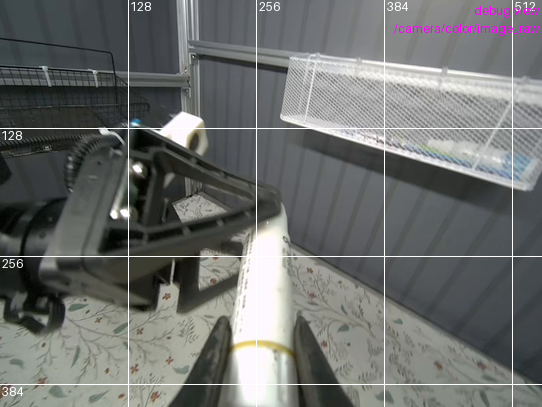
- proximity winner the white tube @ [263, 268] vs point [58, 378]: The white tube @ [263, 268]
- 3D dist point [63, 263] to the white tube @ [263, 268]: 8 cm
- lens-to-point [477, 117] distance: 34 cm
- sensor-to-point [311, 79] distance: 42 cm
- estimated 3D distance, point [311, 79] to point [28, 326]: 46 cm
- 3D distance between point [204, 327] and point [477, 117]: 57 cm
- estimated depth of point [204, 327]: 45 cm
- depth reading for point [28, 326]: 13 cm
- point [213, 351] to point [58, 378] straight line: 48 cm
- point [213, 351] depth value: 7 cm
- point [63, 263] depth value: 8 cm
